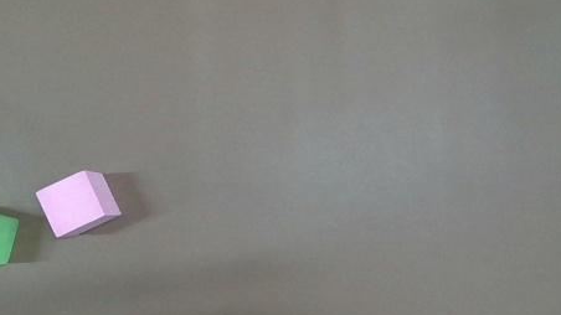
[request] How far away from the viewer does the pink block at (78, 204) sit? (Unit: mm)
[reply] 558
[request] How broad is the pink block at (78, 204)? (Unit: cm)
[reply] 7.6
